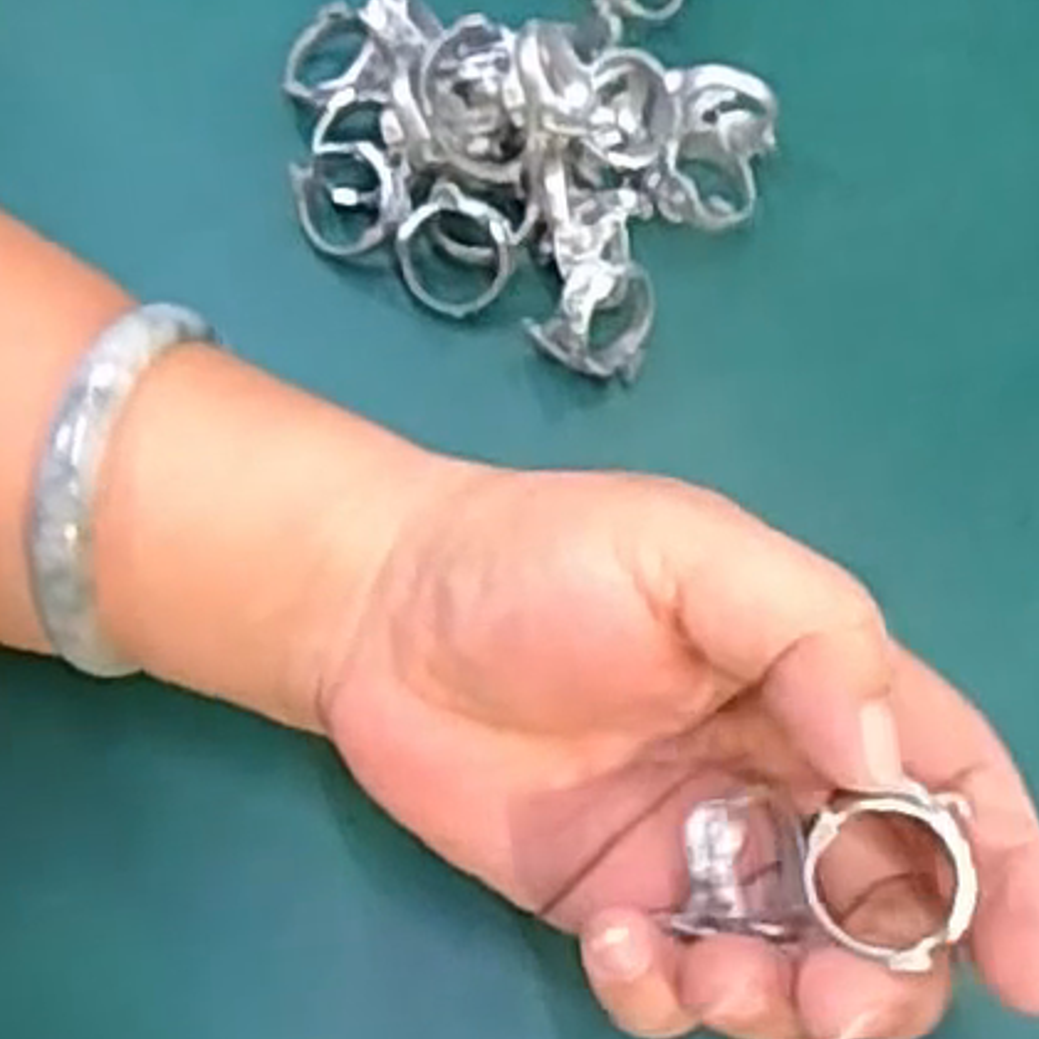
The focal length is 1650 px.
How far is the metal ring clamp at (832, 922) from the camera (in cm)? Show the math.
Edges: (894, 789), (895, 973)
True span ≈ 2.7 cm
Apparent span = √((895 - 894)² + (973 - 789)²) = 184 px
Distance = focal length × true span / apparent span = 1650 × 2.7 / 184 = 24.2 cm
